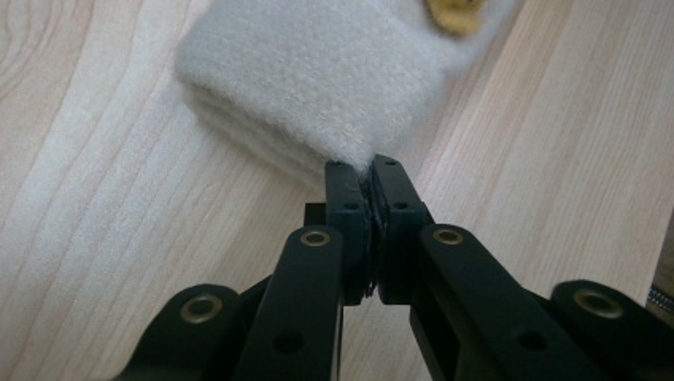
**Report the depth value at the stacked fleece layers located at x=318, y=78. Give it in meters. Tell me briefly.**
Approximately 0.109m.

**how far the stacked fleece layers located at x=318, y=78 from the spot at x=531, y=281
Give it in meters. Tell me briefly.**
Estimated: 0.115m.

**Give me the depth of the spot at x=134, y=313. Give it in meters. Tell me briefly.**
Depth: 0.113m.

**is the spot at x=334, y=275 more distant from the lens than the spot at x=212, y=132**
no

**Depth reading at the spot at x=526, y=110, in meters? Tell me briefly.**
About 0.150m.

